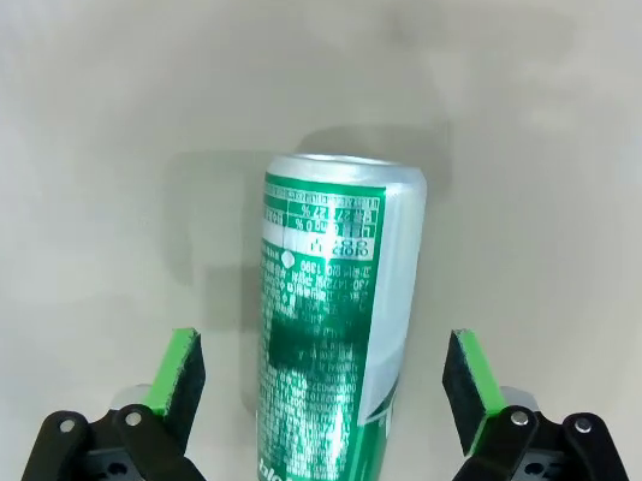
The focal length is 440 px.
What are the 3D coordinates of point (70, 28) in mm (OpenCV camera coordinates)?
(-100, -83, 137)

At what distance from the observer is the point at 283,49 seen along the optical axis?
0.487 ft

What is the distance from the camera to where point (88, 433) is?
8.5cm

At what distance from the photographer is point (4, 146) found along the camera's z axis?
0.145 metres

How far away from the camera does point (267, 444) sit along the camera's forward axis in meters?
0.140

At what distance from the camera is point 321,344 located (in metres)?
0.124

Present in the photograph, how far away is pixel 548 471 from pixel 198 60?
17.1 centimetres

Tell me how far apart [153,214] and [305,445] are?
0.332ft

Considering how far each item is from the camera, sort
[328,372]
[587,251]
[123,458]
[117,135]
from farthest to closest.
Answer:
[587,251]
[117,135]
[328,372]
[123,458]

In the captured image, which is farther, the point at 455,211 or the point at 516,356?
the point at 516,356

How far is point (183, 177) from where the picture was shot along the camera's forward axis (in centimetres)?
15.7

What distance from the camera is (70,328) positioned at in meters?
0.167

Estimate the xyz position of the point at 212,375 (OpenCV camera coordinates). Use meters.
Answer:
(-0.047, 0.059, 0.178)

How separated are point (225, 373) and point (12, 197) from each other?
0.120m

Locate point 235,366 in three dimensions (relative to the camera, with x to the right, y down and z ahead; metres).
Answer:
(-0.037, 0.054, 0.178)

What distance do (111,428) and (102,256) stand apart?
89 millimetres

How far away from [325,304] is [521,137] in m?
0.111

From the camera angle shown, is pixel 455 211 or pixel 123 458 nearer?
pixel 123 458

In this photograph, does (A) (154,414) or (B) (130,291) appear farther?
(B) (130,291)

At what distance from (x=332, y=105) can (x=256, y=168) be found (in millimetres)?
37

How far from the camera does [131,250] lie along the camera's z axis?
162mm

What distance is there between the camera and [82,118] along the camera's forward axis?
14.7 centimetres

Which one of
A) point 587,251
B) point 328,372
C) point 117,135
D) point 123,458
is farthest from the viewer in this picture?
point 587,251
